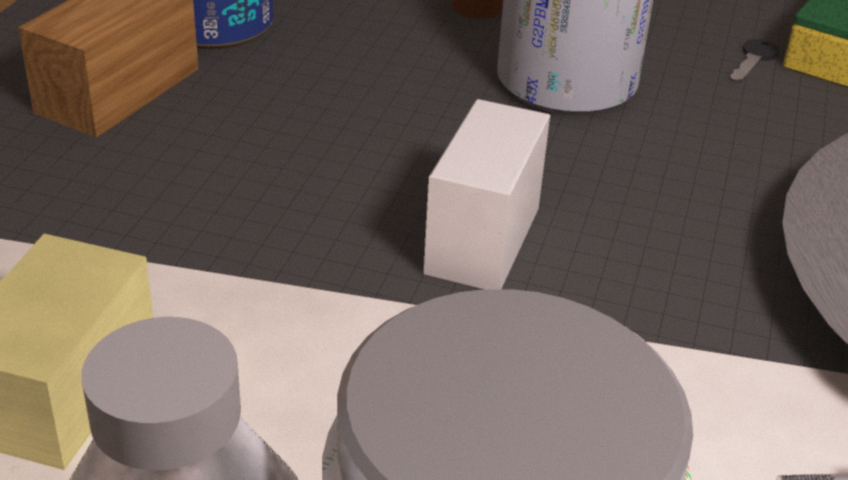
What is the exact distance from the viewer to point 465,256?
493mm

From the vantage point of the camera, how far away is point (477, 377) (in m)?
0.243

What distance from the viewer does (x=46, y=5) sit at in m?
0.684

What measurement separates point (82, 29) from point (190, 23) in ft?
0.214

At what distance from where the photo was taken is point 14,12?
2.217ft

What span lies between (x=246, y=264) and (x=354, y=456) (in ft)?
0.947

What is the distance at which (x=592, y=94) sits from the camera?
0.601 metres

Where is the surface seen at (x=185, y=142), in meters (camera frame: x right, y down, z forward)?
(-0.114, -0.047, 0.579)

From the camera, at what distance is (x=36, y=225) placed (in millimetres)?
522

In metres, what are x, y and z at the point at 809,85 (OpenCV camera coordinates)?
(0.207, -0.083, 0.649)

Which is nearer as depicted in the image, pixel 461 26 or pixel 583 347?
pixel 583 347

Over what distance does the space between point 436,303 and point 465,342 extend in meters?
0.014

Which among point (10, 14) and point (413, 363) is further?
point (10, 14)

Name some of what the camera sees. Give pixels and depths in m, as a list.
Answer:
- block [106, 58]: 0.566 m

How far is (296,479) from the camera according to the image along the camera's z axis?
273 mm

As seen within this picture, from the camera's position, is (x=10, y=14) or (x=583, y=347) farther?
(x=10, y=14)

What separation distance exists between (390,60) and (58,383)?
12.19 inches

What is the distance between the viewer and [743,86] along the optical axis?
2.117 ft
